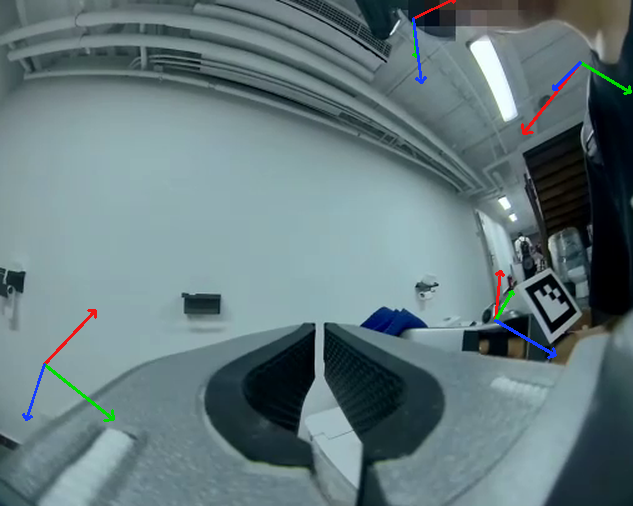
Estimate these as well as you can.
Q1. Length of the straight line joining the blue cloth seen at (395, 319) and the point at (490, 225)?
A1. The distance of the blue cloth seen at (395, 319) from the point at (490, 225) is about 5.28 m.

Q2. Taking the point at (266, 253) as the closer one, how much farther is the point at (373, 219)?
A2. The point at (373, 219) is more remote from the camera than the point at (266, 253) by 0.48 m.

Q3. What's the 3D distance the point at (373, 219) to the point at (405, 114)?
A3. Between the point at (373, 219) and the point at (405, 114), the distance is 1.04 m.

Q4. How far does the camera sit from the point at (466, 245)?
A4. In this image, the depth of the point at (466, 245) is roughly 2.52 m.

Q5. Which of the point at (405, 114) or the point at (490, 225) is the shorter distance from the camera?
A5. Between the point at (405, 114) and the point at (490, 225), the one that comes first in depth is the point at (405, 114).

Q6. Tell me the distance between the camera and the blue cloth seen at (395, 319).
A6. The blue cloth seen at (395, 319) lies at roughly 0.18 m from the camera.

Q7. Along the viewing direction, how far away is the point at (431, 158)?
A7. In this image, the depth of the point at (431, 158) is roughly 2.04 m.

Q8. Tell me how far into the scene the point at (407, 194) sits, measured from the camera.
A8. The distance between the lens and the point at (407, 194) is 1.91 m.

